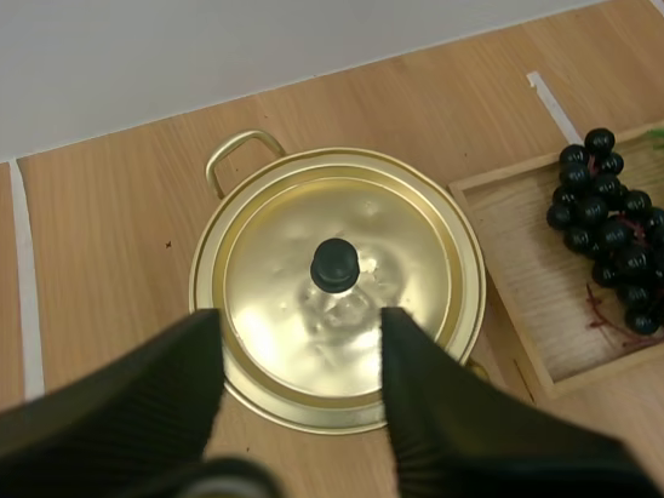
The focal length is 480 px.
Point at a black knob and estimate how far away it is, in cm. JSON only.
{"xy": [336, 262], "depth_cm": 24.9}
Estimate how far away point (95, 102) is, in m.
0.368
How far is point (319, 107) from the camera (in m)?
0.417
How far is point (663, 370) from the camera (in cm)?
32.2
